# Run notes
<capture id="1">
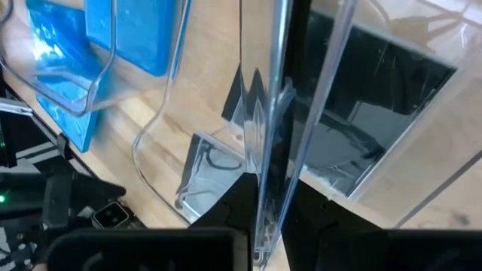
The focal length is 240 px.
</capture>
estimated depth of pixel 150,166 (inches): 14.5
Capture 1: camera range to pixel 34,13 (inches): 14.3
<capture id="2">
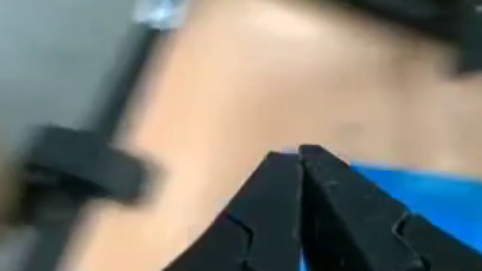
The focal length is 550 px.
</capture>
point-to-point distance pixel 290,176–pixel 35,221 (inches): 7.2
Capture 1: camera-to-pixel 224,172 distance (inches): 11.5
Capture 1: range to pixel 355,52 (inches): 7.3
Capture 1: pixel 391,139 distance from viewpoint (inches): 7.5
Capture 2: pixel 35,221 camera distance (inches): 9.5
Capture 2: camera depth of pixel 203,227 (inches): 10.5
